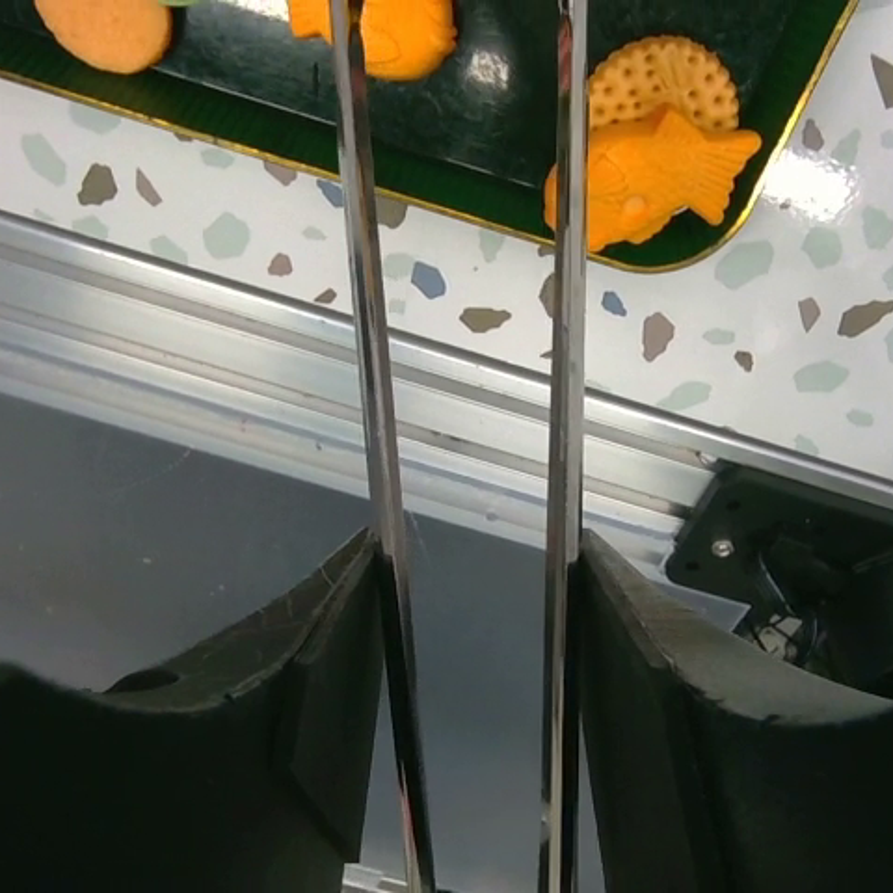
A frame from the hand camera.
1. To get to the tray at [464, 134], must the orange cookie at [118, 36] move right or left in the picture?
Right.
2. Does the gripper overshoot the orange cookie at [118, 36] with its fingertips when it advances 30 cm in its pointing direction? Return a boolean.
True
